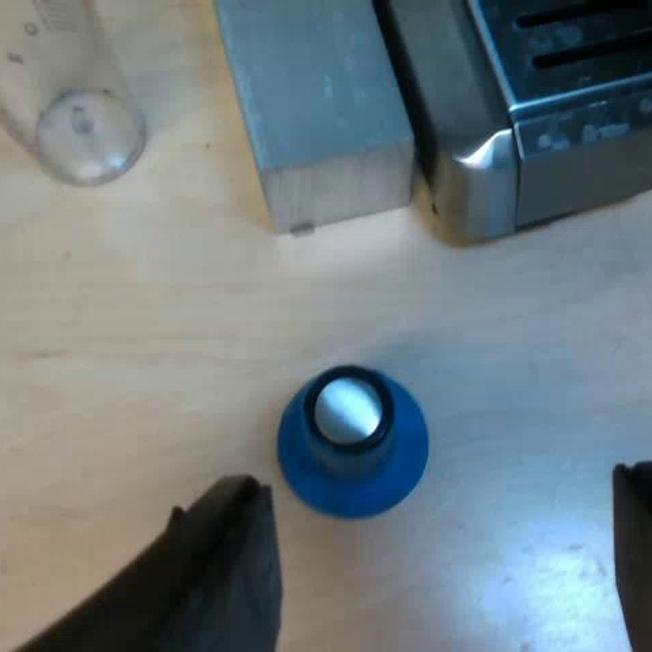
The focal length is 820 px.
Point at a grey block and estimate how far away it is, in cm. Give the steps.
Pixel: (318, 102)
Edges: (245, 120), (394, 80)
Size in the image = √((394 − 245)² + (120 − 80)²) = 154 px
True size ≈ 4.9 cm
Depth = focal length × true size / size in the image = 820 × 4.9 / 154 = 26.1 cm
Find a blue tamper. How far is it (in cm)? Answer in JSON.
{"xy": [351, 442], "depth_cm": 21.5}
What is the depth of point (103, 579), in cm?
26.7
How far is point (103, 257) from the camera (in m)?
0.30
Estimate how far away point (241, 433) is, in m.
0.28
